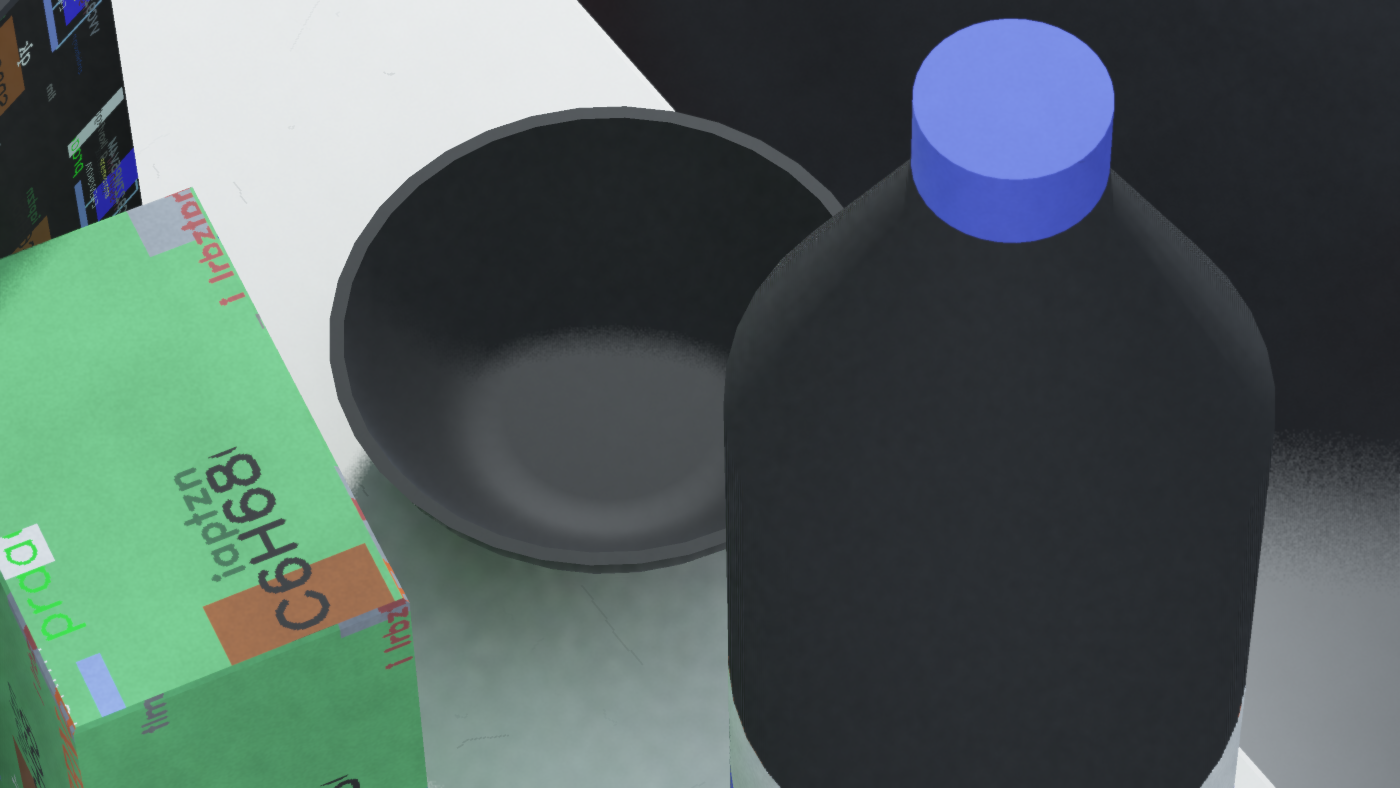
| depth offset the point at x=56, y=233 relative to the point at x=1159, y=475 | 16.9cm |
| the bowl @ x=566, y=330 vs the bottle @ x=995, y=463 nearer camera | the bottle |
| distant one of the point at x=1381, y=135, the point at x=205, y=787 | the point at x=1381, y=135 |
| distance camera to the point at x=711, y=536 | 119.2cm |
| farther one between the point at x=148, y=179 and the point at x=25, y=756 | the point at x=148, y=179 |
| 3D distance between the bowl @ x=566, y=330 and the point at x=711, y=536 | 8.1cm |
